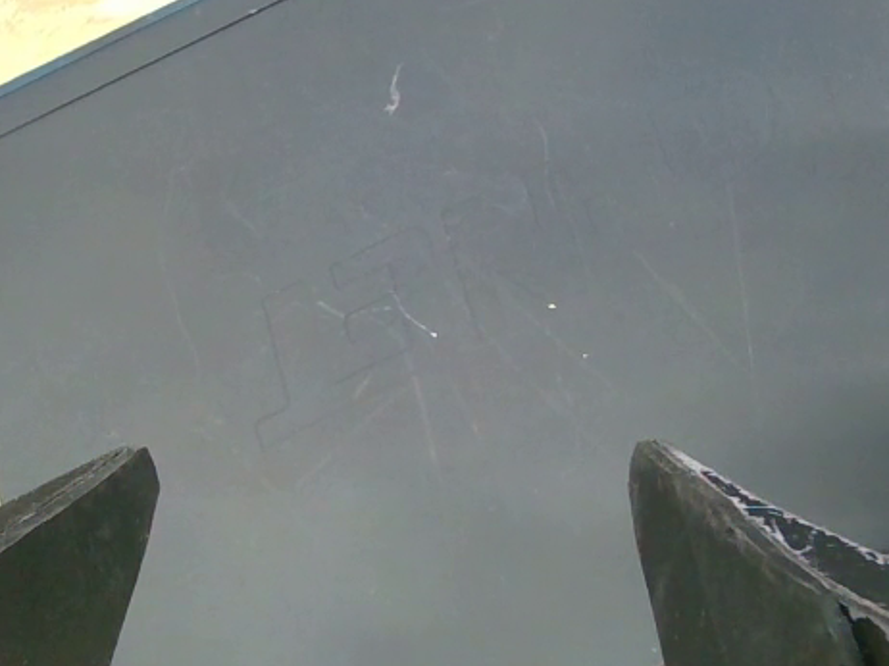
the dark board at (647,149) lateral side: right
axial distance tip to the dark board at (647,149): 16 centimeters
